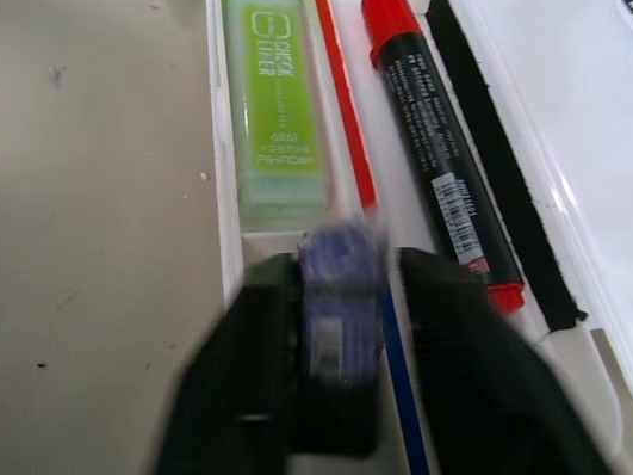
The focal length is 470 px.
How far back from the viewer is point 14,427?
0.104 meters

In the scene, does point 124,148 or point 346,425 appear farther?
point 124,148

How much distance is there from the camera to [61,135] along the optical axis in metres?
0.139

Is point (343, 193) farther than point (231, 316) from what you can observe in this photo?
Yes

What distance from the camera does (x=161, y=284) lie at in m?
0.125

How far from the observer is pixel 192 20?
0.549 feet

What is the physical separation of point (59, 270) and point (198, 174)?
0.151 ft

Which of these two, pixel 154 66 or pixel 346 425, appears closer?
pixel 346 425

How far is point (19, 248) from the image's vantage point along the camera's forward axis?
12.3 cm

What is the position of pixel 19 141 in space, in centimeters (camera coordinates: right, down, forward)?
(-8.7, -2.8, 13.5)

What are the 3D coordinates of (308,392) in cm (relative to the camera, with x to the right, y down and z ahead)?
(-0.1, 2.6, 8.2)

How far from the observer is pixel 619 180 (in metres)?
0.121

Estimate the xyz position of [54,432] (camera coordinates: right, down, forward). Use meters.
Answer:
(-0.059, 0.044, 0.105)

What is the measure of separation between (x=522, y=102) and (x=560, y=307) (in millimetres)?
61

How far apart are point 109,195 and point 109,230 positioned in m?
0.011

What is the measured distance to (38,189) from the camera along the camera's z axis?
0.131 metres

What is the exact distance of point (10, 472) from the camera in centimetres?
10.0

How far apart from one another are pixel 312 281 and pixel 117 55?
11.7 cm

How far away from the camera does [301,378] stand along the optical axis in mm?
81
